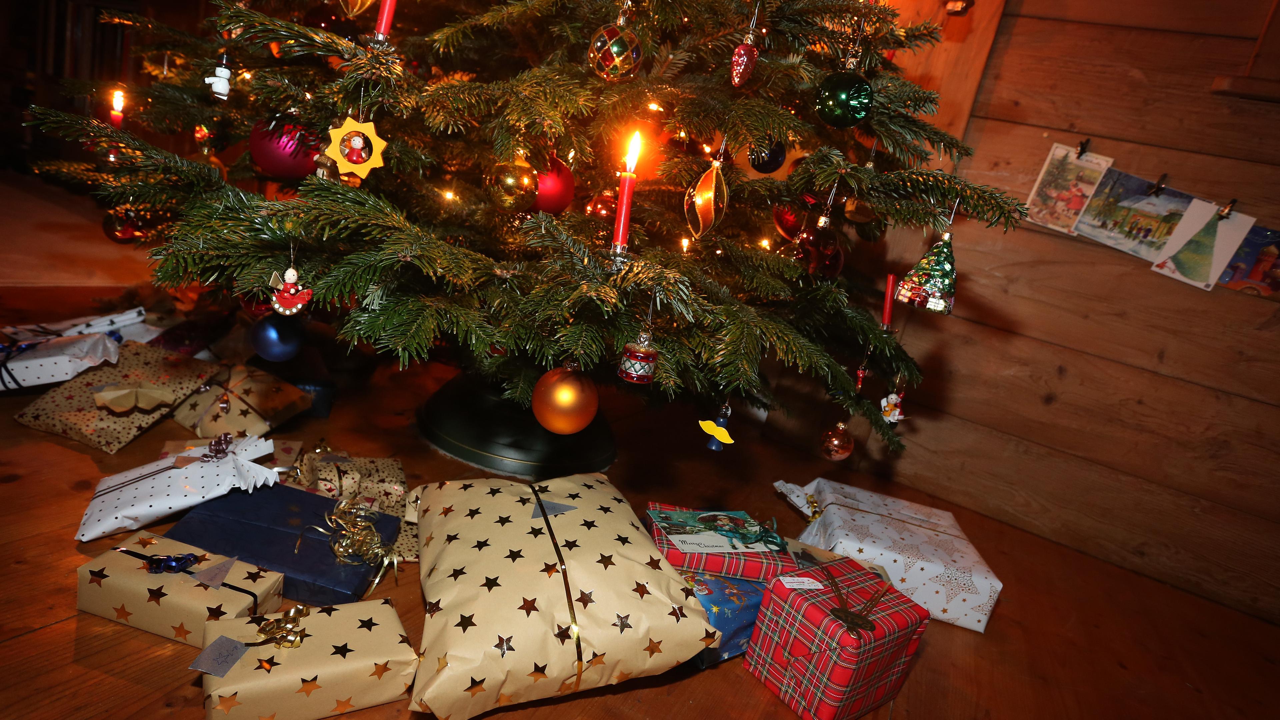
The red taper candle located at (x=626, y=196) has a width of 1.1 cm.
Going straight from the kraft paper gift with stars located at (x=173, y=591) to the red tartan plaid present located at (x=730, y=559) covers 53.3 cm.
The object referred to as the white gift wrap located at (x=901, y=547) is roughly 31.2 cm long.
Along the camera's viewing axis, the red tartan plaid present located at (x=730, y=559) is 83.5 cm out.
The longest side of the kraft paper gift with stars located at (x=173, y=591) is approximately 17.6 cm.
